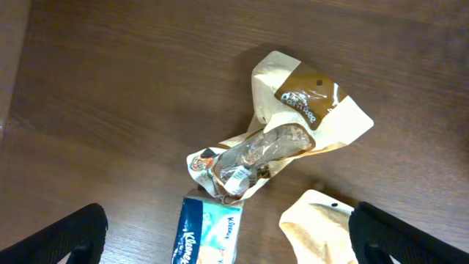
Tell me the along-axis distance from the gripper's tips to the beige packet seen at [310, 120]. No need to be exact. about 20 cm
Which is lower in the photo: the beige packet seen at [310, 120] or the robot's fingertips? the robot's fingertips
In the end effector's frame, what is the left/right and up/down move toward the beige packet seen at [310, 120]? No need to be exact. right 9 cm, then down 4 cm
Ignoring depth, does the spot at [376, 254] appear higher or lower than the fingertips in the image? lower
